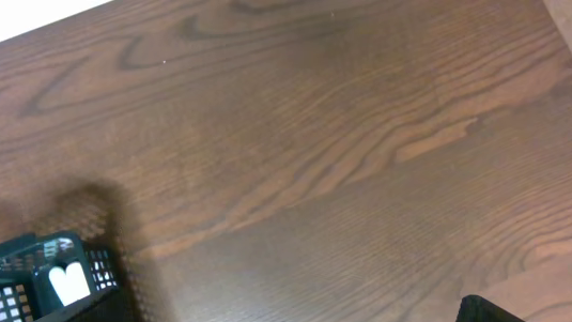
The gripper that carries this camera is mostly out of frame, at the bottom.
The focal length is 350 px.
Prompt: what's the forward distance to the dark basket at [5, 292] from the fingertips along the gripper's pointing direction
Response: Close to 223 mm.

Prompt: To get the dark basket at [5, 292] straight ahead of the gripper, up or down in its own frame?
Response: It's down in the gripper's frame.

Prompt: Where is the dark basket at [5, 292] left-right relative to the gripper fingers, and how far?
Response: Maybe 315 mm to the left.

